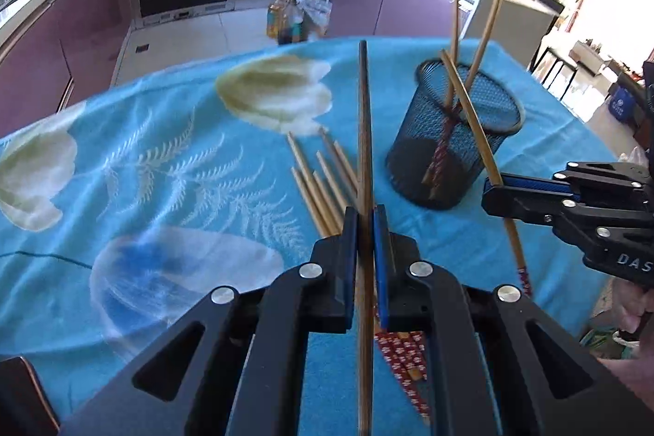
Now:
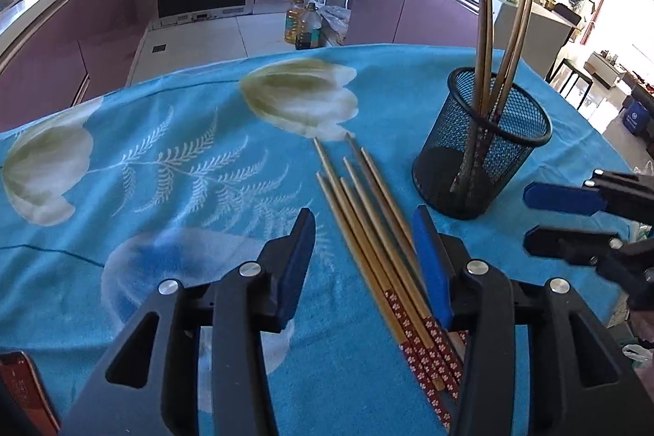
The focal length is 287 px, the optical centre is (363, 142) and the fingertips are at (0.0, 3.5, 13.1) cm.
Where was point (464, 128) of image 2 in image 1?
[435, 119]
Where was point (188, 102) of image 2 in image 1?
[166, 103]
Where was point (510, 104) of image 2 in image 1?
[482, 94]
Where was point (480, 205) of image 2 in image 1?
[453, 196]
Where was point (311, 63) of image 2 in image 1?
[285, 59]
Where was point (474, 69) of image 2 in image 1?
[443, 60]
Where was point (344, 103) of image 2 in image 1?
[318, 98]
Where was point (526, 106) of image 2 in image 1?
[499, 95]
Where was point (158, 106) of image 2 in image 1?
[138, 109]
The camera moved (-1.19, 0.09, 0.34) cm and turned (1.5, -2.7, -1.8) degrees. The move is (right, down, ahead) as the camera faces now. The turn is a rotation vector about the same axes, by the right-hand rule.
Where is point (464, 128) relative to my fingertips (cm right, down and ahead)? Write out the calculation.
Match in image 1: (435, 119)
Lens distortion: too large to triangulate
Estimated depth ≈ 18.6 cm
Right of the camera ≈ 6.9 cm
Down from the camera ≈ -0.9 cm
From the fingertips = (right, down, depth) - fingertips = (6.9, -0.9, 18.6) - (0.0, 3.5, 13.1) = (6.9, -4.4, 5.5) cm
If I closed now, would that point be between the fingertips? no
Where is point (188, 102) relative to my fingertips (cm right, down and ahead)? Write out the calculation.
Match in image 1: (166, 103)
Lens distortion: too large to triangulate
Estimated depth ≈ 23.4 cm
Right of the camera ≈ -16.7 cm
Down from the camera ≈ -3.8 cm
From the fingertips = (right, down, depth) - fingertips = (-16.7, -3.8, 23.4) - (0.0, 3.5, 13.1) = (-16.7, -7.3, 10.3) cm
If I closed now, would that point be between the fingertips? no
